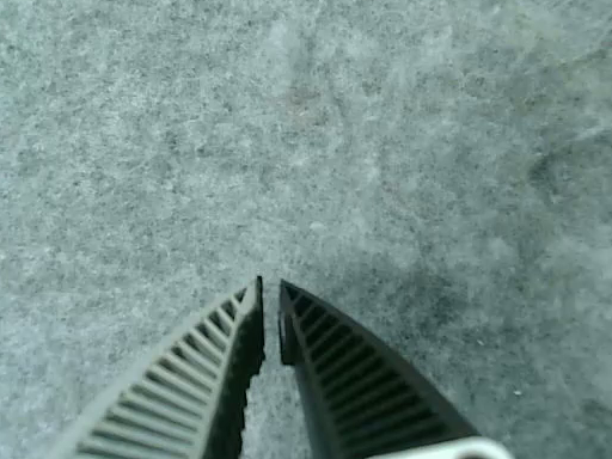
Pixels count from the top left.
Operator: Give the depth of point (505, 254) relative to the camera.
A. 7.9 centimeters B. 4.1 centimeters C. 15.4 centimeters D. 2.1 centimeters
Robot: C.
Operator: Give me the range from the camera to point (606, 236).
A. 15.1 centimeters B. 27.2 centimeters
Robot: A.
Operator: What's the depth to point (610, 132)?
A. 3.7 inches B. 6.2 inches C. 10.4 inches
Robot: B.
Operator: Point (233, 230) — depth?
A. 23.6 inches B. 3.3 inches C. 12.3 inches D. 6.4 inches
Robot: D.
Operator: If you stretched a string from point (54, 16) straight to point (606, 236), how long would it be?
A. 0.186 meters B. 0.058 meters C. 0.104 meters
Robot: A.
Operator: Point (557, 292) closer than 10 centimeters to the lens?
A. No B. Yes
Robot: A.
